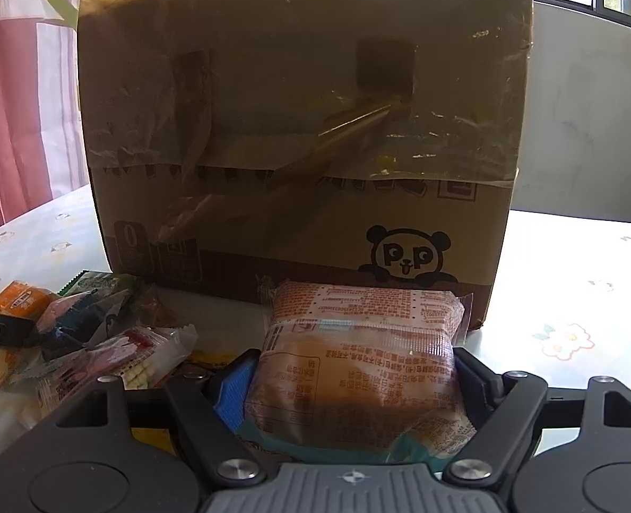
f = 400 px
**Find a brown wrapped bread pack. Give the pixel, then the depth in centimeters. Don't guess: give 'absent' if it isn't shown.**
<362, 359>, 11.6 centimeters

